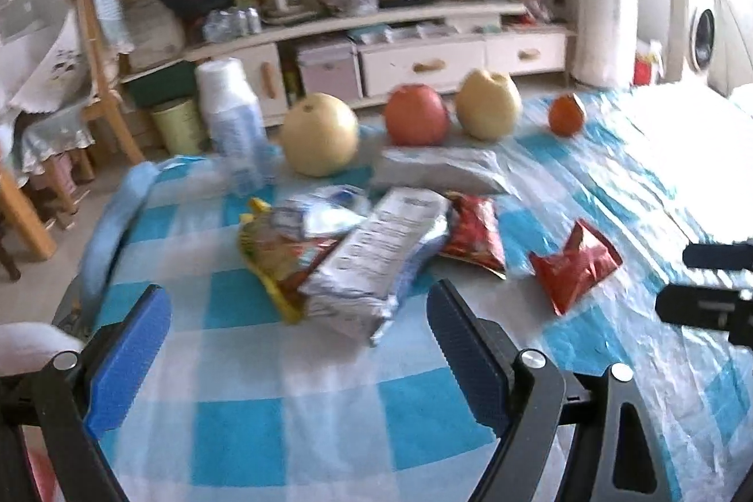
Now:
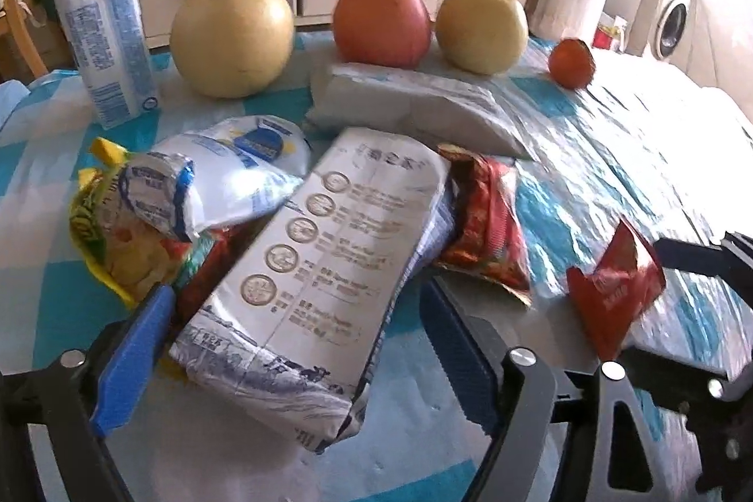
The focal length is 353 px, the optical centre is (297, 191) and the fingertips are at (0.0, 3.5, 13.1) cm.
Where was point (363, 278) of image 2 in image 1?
[394, 256]
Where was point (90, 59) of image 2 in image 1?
[229, 152]
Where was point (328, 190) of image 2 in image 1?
[380, 220]
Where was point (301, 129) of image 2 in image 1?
[365, 190]
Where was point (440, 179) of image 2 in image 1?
[441, 210]
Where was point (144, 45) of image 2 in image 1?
[263, 144]
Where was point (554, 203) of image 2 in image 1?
[533, 220]
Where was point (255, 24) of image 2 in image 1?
[334, 129]
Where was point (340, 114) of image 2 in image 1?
[387, 180]
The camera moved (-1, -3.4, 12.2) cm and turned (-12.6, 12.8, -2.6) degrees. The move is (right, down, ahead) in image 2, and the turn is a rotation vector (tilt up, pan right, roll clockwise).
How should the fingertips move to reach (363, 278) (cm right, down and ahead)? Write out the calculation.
In image 1: (394, 256)
Lens distortion: small
Corrected for the turn = (394, 256) rotated by (12.6, -12.8, 2.6) degrees = (311, 179)
Shift in y = 179 − 278 = -99 px
Pixels from centre = 179 − 191 = -12 px
Depth = (focal length × move down − pixels from centre × move ahead) / shift = (353 × (-3.4) − (-12) × 12.2) / (-99) = (-1200.2 − (-146.4)) / (-99) = -1053.8 / (-99) = 10.6 cm
Right of the camera = (x − centre x) × depth / focal length = (363 − 297) × 10.6 / 353 = 2.0 cm
Down from the camera = (y − centre y) × depth / focal length = (278 − 191) × 10.6 / 353 = 2.6 cm
From the fingertips = (right, down, depth) − fingertips = (2.0, 2.6, 10.6) − (0.0, 3.5, 13.1) = (2.0, -0.9, -2.5) cm
Is that point where the fingertips would close? maybe
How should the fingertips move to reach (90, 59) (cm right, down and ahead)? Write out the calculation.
In image 1: (229, 152)
Lens distortion: too large to triangulate
Depth by eye ≈ 16.7 cm
Right of the camera ≈ -11.9 cm
Down from the camera ≈ -7.6 cm
From the fingertips = (right, down, depth) − fingertips = (-11.9, -7.6, 16.7) − (0.0, 3.5, 13.1) = (-11.9, -11.1, 3.6) cm
Is that point where the fingertips would close? no
